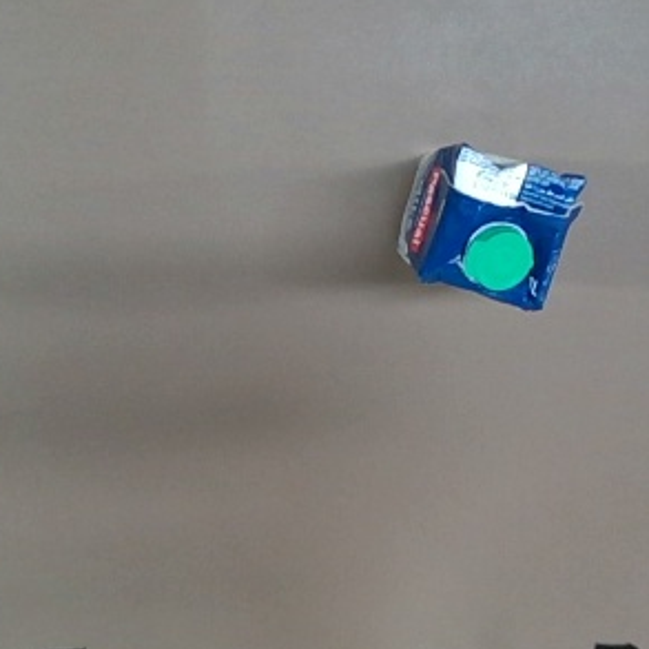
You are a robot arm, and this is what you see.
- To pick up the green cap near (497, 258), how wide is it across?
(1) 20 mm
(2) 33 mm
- (2)
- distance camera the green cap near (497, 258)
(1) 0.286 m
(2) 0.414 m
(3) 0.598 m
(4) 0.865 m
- (2)
